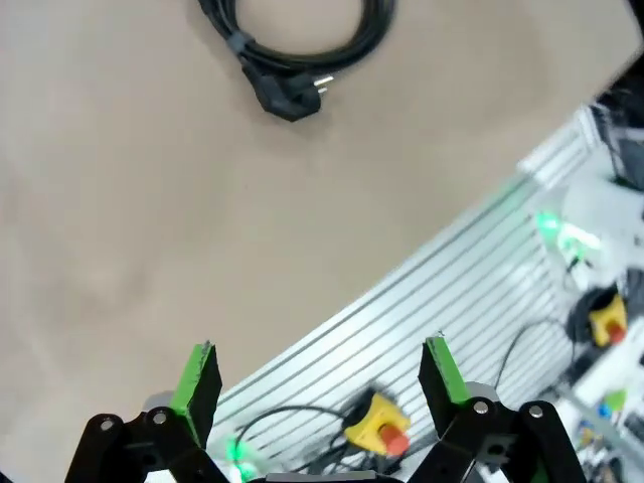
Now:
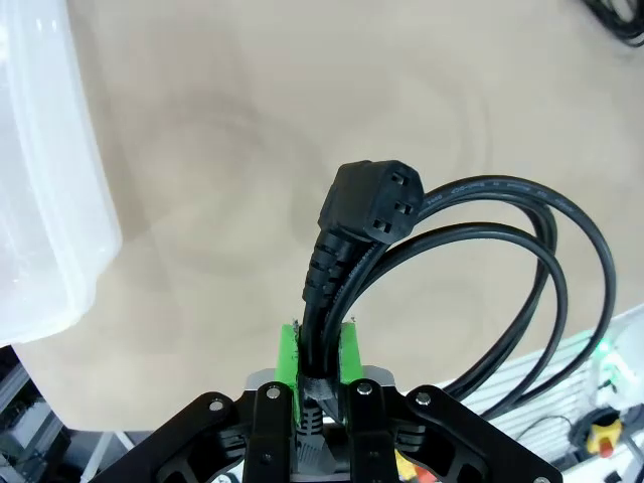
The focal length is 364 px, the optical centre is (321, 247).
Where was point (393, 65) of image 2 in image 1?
[81, 54]
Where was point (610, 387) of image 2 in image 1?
[582, 264]
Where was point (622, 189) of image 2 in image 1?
[415, 27]
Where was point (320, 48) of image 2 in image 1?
[27, 79]
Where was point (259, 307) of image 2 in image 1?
[79, 323]
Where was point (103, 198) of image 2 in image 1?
out of view
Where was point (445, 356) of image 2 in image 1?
[284, 306]
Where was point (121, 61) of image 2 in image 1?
out of view
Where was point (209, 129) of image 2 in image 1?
out of view
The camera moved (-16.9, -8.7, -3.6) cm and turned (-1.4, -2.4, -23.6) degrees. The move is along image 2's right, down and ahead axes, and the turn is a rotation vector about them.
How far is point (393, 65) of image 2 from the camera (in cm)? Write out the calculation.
Match in image 1: (81, 54)
Lens distortion: too large to triangulate
Estimated depth ≈ 26.8 cm
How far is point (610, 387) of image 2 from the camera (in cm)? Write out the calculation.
Match in image 1: (582, 264)
Lens distortion: too large to triangulate
Estimated depth ≈ 54.9 cm
